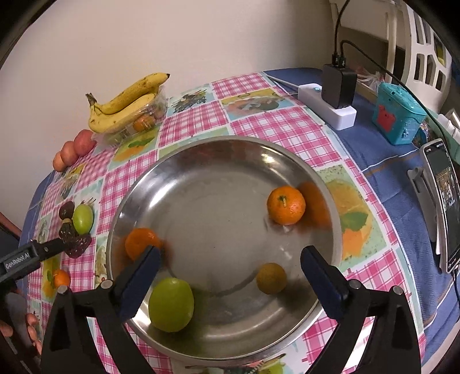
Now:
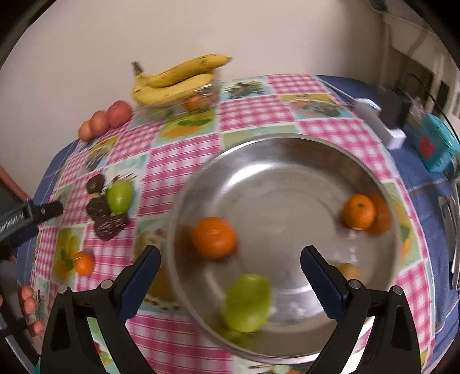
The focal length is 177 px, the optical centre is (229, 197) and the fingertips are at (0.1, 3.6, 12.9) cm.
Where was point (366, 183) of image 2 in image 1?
[295, 172]
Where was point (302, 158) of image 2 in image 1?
[226, 160]
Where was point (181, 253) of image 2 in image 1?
[122, 264]
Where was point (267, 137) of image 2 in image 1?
[189, 147]
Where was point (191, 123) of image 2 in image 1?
[138, 143]
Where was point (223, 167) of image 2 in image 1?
[152, 182]
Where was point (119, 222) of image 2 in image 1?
[83, 241]
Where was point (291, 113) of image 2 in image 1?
[225, 116]
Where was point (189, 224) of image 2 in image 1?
[125, 238]
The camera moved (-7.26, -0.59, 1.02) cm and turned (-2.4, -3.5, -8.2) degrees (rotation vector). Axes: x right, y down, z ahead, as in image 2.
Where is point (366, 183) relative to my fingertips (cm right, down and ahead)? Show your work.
In image 1: (295, 172)
Lens distortion: too large to triangulate
Estimated depth: about 15.3 cm
Right of the camera: about 15.3 cm
Down from the camera: about -1.6 cm
Offset = (right, down, depth) - fingertips = (15.3, -1.6, 15.3) - (0.1, 3.6, 12.9) = (15.2, -5.2, 2.4) cm
Between the fingers? no
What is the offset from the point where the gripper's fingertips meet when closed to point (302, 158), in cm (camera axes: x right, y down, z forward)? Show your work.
In image 1: (226, 160)
Lens distortion: too large to triangulate
Estimated depth: about 20.0 cm
Right of the camera: about 9.0 cm
Down from the camera: about -4.8 cm
Offset = (right, down, depth) - fingertips = (9.0, -4.8, 20.0) - (0.1, 3.6, 12.9) = (8.9, -8.4, 7.1) cm
Between the fingers? no
